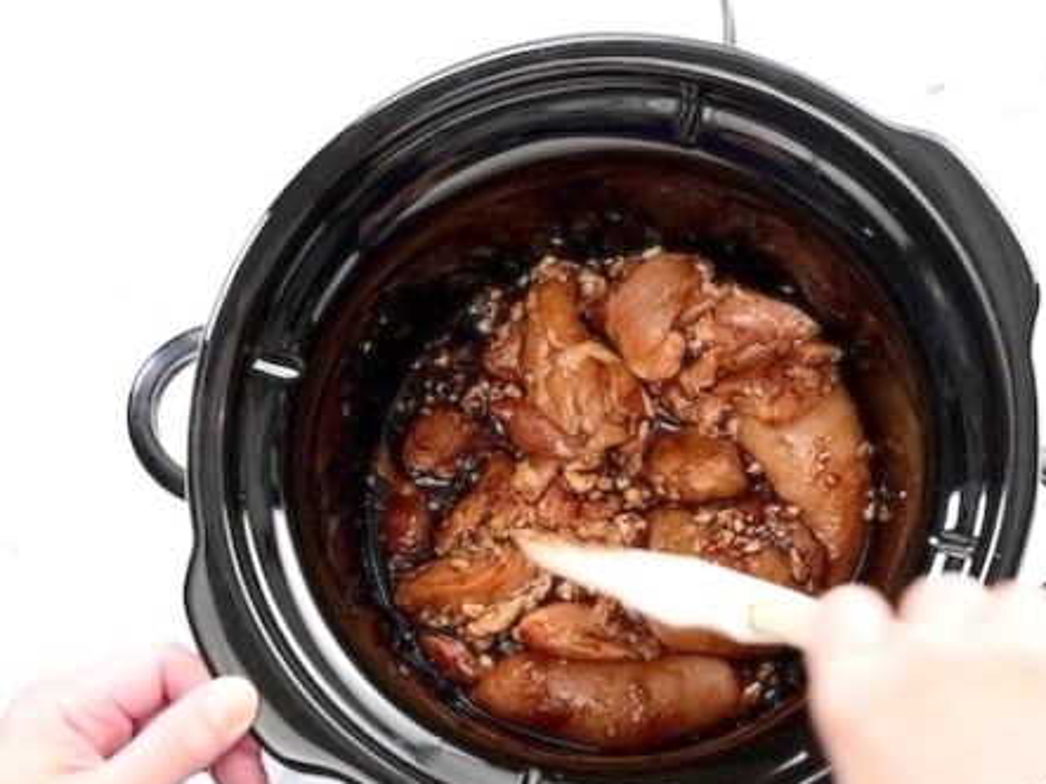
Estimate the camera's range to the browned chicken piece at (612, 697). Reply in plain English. Estimated at 33.1 in.
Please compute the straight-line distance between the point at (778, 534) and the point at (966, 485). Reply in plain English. It comes to 4.5 in.
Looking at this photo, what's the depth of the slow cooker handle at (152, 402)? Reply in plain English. Looks like 31.5 in.
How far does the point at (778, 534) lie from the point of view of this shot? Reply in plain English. It's 34.3 in away.
